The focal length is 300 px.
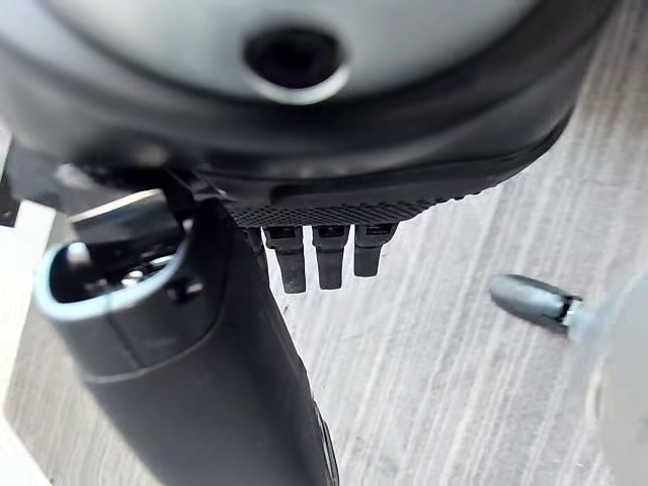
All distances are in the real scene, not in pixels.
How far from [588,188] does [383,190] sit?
0.589 metres

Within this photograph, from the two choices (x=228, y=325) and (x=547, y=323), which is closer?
(x=228, y=325)

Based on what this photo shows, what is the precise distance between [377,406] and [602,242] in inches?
18.86

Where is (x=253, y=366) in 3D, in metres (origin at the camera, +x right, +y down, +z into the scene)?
(-0.014, 0.023, 0.064)

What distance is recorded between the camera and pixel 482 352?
53.2cm

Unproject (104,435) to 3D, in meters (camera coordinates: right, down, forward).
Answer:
(-0.758, 0.632, 1.066)

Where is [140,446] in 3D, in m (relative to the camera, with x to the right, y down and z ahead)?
(-0.036, 0.038, 0.061)

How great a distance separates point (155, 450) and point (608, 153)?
0.668m

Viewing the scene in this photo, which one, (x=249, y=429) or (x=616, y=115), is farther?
(x=616, y=115)

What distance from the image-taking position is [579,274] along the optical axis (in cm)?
48.1

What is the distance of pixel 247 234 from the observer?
10.6 centimetres

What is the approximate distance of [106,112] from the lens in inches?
1.88

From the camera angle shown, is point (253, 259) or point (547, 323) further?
point (547, 323)

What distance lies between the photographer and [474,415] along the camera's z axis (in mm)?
532

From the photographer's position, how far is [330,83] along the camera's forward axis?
0.167ft

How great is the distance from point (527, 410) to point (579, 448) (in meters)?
0.083

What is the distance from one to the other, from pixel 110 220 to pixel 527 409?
2.089 feet

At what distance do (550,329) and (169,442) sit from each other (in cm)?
59.0

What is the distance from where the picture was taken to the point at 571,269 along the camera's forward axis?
0.486m

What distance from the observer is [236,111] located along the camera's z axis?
0.169ft

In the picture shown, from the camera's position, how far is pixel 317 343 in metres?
0.669
